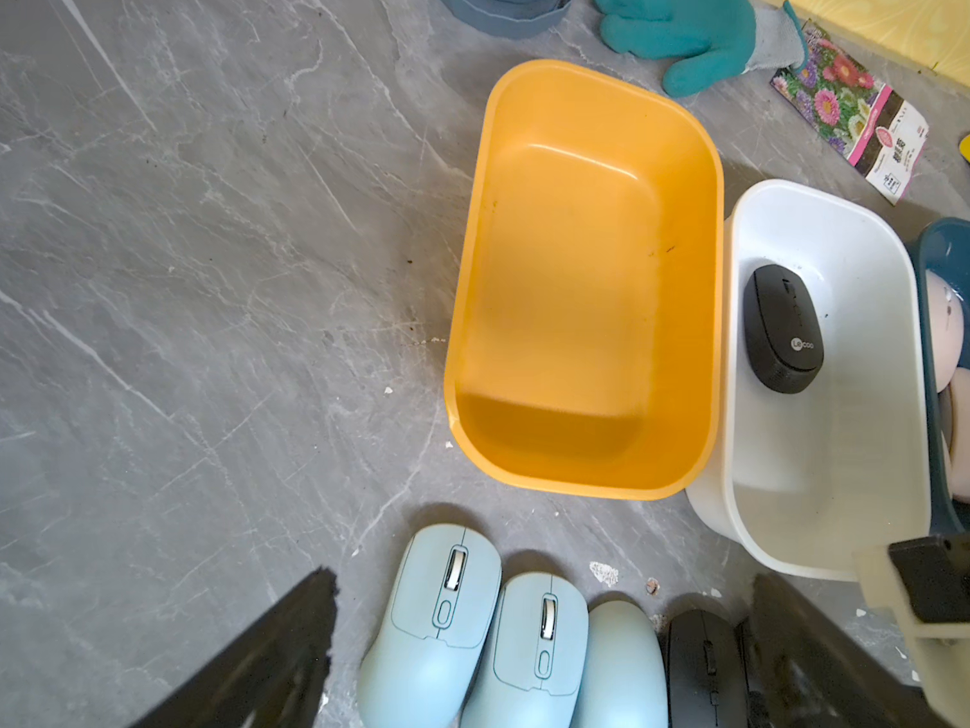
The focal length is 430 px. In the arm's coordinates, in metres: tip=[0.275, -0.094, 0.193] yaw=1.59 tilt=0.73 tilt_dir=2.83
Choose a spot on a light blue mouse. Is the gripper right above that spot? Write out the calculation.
Light blue mouse: at (420, 663)
Spot straight below the gripper: (454, 503)
Gap right in the picture ≈ -0.018 m
Gap up in the picture ≈ -0.068 m
Picture right, in the arm's axes = (cos(yaw), sin(yaw)) = (cos(1.59), sin(1.59)) = (-0.019, 1.000)
Picture up, in the arm's axes = (-sin(yaw), cos(yaw)) = (-1.000, -0.019)
Move = gap right × picture right + gap up × picture up = -0.018 × (-0.019, 1.000) + (-0.068) × (-1.000, -0.019) = (0.068, -0.017) m
Goal = tip + move = (0.275, -0.094) + (0.068, -0.017) = (0.343, -0.111) m
Length of the move = √(0.068² + (-0.017)²) = 0.070 m
Lined up (within 0.02 m)? 0.070 ≥ 0.02, so no
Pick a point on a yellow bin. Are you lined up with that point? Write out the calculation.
Yellow bin: at (587, 320)
Spot straight below the gripper: (454, 503)
Gap right in the picture ≈ 0.090 m
Gap up in the picture ≈ 0.117 m
Picture right, in the arm's axes = (cos(yaw), sin(yaw)) = (cos(1.59), sin(1.59)) = (-0.019, 1.000)
Picture up, in the arm's axes = (-sin(yaw), cos(yaw)) = (-1.000, -0.019)
Move = gap right × picture right + gap up × picture up = 0.090 × (-0.019, 1.000) + 0.117 × (-1.000, -0.019) = (-0.119, 0.088) m
Goal = tip + move = (0.275, -0.094) + (-0.119, 0.088) = (0.156, -0.006) m
Length of the move = √((-0.119)² + 0.088²) = 0.148 m
Lined up (within 0.02 m)? 0.148 ≥ 0.02, so no
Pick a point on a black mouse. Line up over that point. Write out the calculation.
Black mouse: at (707, 682)
Spot straight below the gripper: (454, 503)
Gap right in the picture ≈ 0.153 m
Gap up in the picture ≈ -0.099 m
Picture right, in the arm's axes = (cos(yaw), sin(yaw)) = (cos(1.59), sin(1.59)) = (-0.019, 1.000)
Picture up, in the arm's axes = (-sin(yaw), cos(yaw)) = (-1.000, -0.019)
Move = gap right × picture right + gap up × picture up = 0.153 × (-0.019, 1.000) + (-0.099) × (-1.000, -0.019) = (0.096, 0.155) m
Goal = tip + move = (0.275, -0.094) + (0.096, 0.155) = (0.371, 0.061) m
Length of the move = √(0.096² + 0.155²) = 0.182 m
Lined up before moving (within 0.02 m)? 0.182 ≥ 0.02, so no
